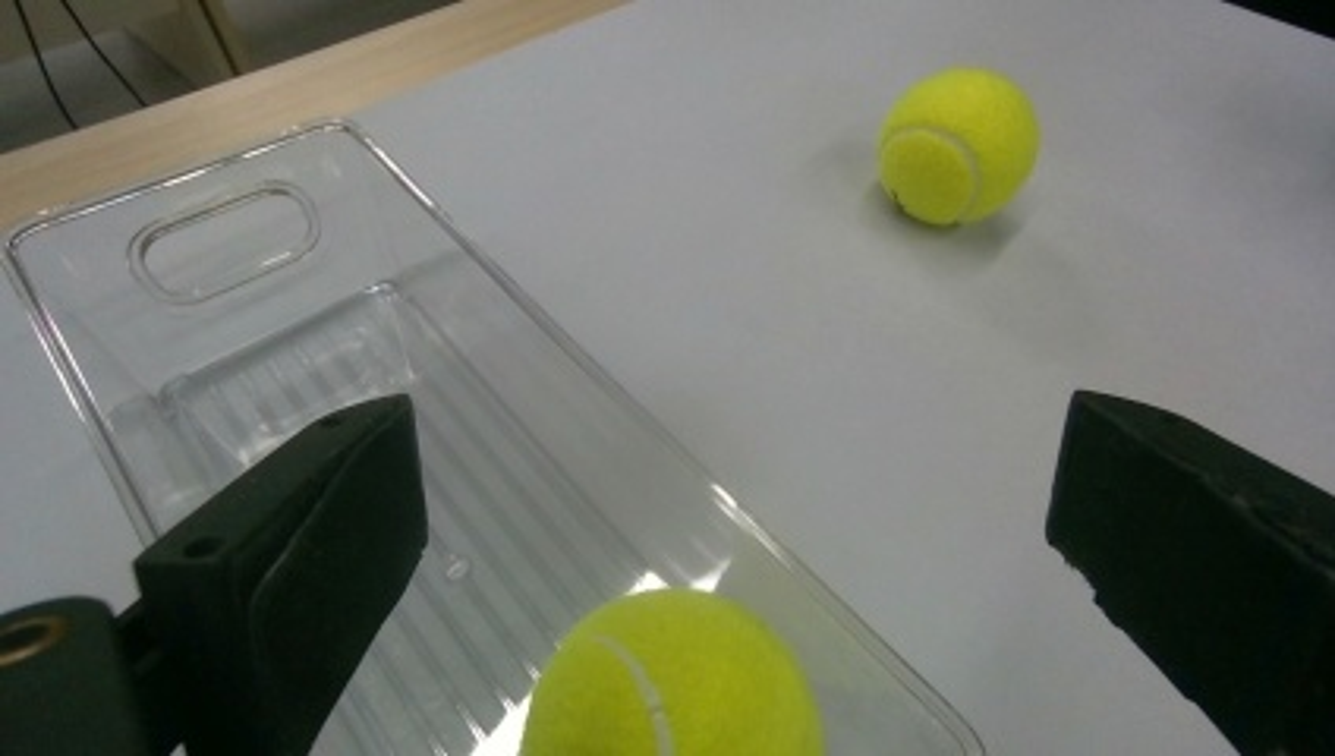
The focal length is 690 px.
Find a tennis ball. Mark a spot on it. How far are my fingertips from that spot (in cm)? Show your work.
Where the fingertips would meet: pixel (726, 423), depth ~ 11.4 cm
Tennis ball: pixel (669, 678), depth ~ 13.5 cm
Forward = object depth - fingertip depth = 13.5 - 11.4 = 2.1 cm
Right of the fingertips ~ -0.9 cm
Down from the fingertips ~ 5.2 cm
Distance = sqrt(forward**2 + right**2 + down**2) = sqrt(2.1**2 + (-0.9)**2 + 5.2**2) = 5.7 cm
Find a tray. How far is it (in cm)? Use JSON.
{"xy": [262, 291], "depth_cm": 27.2}
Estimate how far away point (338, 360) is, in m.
0.26
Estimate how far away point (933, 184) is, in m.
0.29
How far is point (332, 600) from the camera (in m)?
0.07
